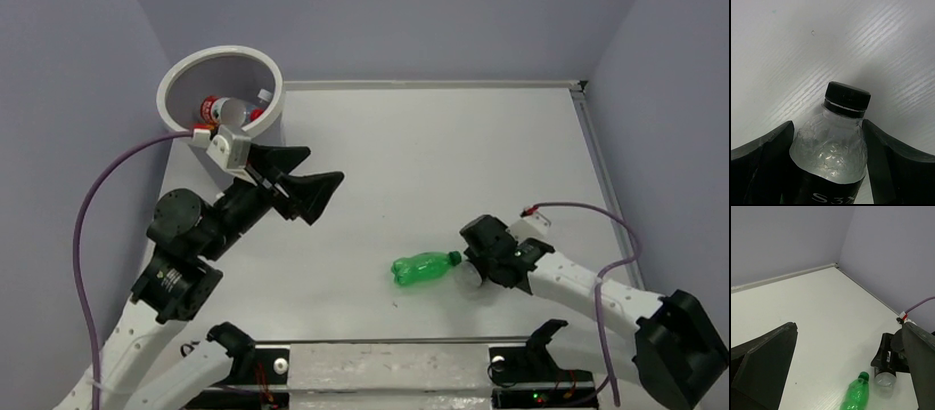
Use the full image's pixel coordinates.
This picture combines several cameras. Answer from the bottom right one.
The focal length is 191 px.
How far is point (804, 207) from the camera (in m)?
0.71
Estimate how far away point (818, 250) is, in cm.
91.4
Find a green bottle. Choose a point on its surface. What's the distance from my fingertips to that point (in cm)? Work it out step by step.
Where the fingertips would meet: at (849, 323), depth ≈ 14.9 cm
Green bottle: at (855, 398), depth ≈ 46.8 cm
Forward = object depth − fingertip depth = 46.8 − 14.9 = 31.9 cm
Right of the fingertips ≈ 0.3 cm
Down from the fingertips ≈ 21.8 cm
Straight-line distance = √(forward² + right² + down²) = √(31.9² + 0.3² + 21.8²) = 38.6 cm
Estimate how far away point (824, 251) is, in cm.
94.9
